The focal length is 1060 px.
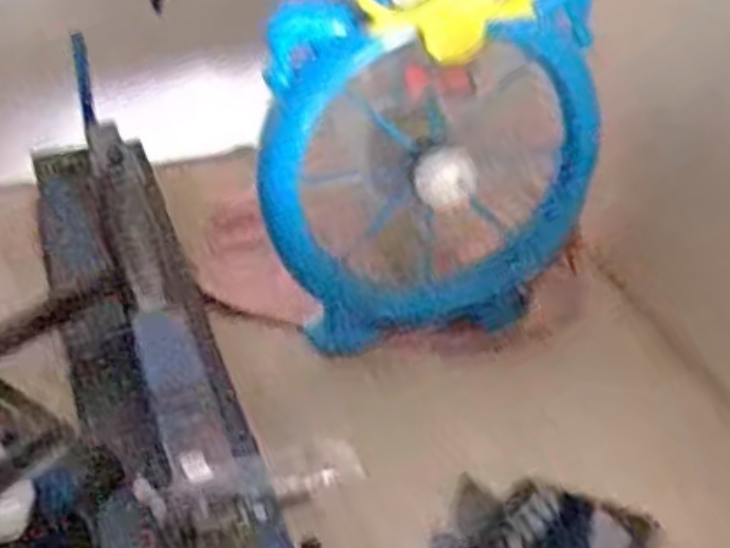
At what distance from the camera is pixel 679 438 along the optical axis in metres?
0.698

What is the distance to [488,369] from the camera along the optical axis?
0.772 meters

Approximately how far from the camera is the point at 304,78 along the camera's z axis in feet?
2.233

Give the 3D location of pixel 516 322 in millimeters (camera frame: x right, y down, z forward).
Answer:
(103, 34, 773)

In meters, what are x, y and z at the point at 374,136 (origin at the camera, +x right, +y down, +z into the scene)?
(0.004, -0.092, 0.716)

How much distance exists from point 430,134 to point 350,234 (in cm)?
8.8

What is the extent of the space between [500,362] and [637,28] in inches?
9.62

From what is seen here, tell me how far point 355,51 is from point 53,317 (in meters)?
0.257

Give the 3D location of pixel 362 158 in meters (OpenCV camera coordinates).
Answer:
(-0.004, -0.078, 0.724)

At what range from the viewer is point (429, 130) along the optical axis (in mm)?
737

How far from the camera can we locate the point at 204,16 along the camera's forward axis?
1.399 m

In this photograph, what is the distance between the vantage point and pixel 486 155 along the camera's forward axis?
76.7cm

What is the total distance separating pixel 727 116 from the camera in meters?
0.720

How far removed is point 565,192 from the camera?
75.6cm

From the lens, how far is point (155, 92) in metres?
1.450
